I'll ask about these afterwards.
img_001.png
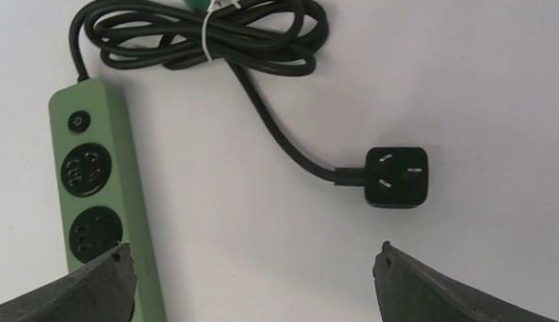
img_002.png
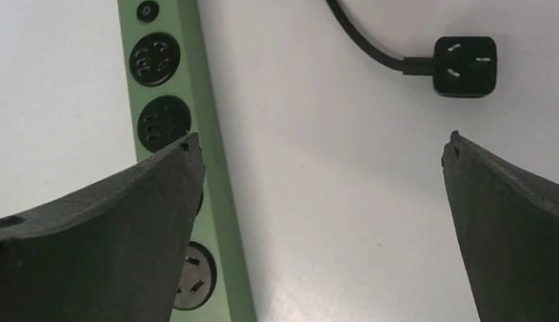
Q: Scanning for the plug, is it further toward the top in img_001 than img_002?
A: no
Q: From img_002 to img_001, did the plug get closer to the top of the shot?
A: no
